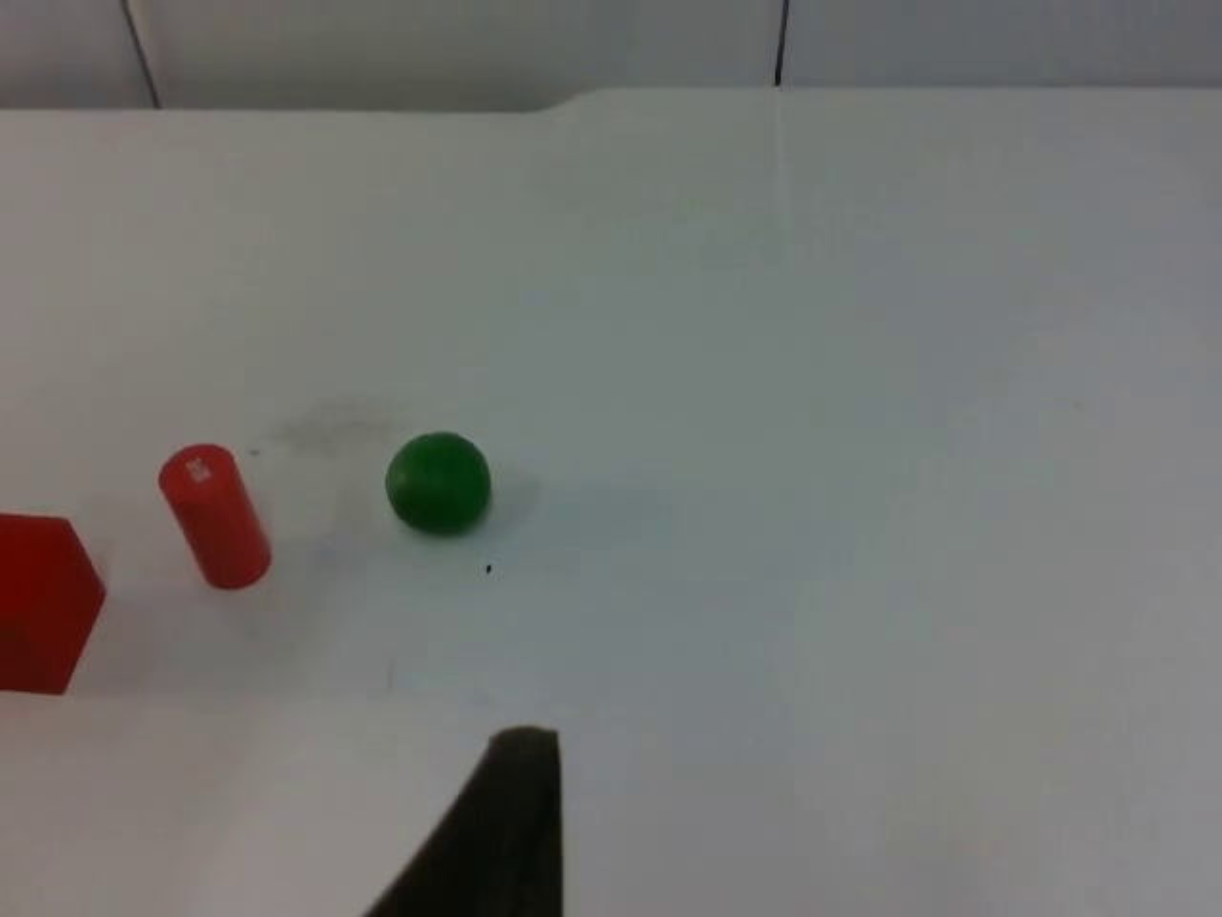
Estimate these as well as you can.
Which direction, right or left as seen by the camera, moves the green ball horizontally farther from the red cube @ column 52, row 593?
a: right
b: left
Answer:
a
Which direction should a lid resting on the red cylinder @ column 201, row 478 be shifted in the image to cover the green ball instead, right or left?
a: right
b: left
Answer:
a
